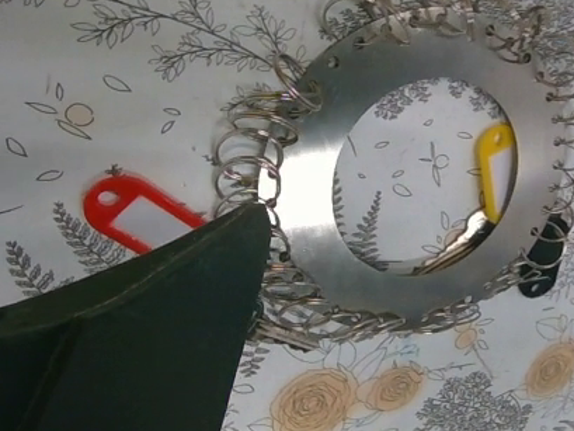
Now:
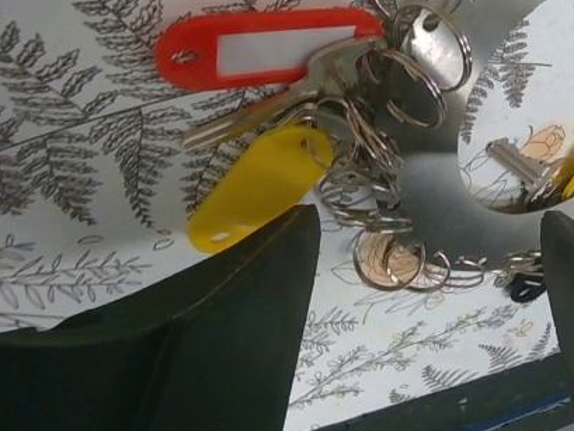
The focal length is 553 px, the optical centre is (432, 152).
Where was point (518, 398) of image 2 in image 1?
out of view
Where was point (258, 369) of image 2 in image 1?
on the gripper
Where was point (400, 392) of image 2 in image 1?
out of view
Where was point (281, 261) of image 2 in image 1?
on the gripper
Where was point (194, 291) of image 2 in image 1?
on the gripper
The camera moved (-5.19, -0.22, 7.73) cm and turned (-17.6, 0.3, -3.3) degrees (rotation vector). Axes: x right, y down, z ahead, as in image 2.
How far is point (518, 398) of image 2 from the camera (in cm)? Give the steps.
Match in image 1: out of view, so can't triangulate
Depth ~ 34.4 cm
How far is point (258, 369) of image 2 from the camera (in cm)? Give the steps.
Match in image 1: it moves with the camera, so can't triangulate
Depth ~ 10.0 cm
